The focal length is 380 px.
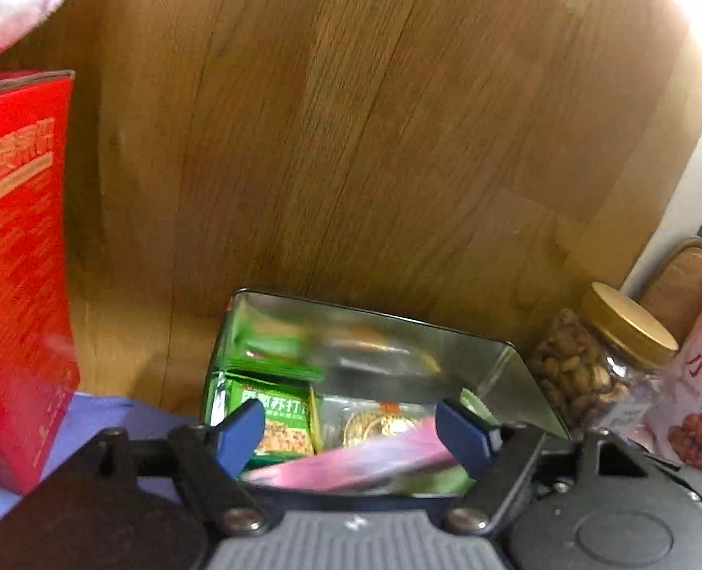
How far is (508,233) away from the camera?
220 millimetres

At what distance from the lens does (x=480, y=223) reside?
0.215m

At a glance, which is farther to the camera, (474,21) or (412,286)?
(412,286)

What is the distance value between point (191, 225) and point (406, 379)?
0.171 metres

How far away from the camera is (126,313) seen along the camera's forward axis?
0.218 meters

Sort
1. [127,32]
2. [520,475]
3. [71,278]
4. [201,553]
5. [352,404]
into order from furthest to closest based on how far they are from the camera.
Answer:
[352,404] > [71,278] > [127,32] > [520,475] > [201,553]

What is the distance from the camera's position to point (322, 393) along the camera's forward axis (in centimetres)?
24.8

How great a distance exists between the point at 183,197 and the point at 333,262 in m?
0.094

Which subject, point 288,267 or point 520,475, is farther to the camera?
point 288,267

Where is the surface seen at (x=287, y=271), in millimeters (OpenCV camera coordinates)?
(-37, -8, 221)

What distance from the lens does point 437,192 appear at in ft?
0.661

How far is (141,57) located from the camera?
0.137 metres

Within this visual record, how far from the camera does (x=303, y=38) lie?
14.7 centimetres

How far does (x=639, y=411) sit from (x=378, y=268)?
0.222 metres

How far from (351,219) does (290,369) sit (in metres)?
0.100

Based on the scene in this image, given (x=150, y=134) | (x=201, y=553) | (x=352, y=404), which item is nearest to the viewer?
(x=201, y=553)

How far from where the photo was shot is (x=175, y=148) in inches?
6.67

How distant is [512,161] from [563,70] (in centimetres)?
6.4

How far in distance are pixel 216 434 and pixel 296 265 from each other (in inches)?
5.47

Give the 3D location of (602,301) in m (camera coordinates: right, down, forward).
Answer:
(0.169, 0.008, 0.214)

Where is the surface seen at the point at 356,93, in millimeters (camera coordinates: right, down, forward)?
(2, -92, 165)

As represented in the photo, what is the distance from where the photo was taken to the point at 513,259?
0.765ft

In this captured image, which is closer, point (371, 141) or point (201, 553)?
point (201, 553)
